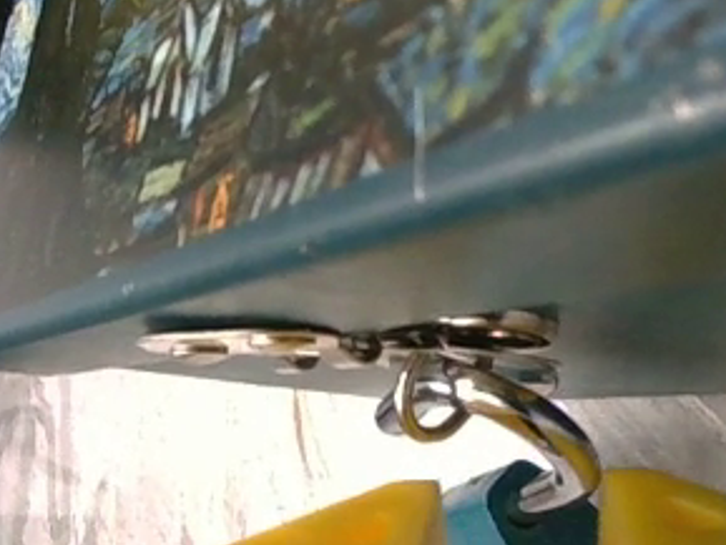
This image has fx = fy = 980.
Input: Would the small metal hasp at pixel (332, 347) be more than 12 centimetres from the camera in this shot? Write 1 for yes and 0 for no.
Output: 0
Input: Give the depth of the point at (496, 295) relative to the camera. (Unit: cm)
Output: 6.9 centimetres
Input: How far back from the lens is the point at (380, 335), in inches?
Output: 3.4 inches
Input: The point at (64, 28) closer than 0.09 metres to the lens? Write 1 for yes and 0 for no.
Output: 0
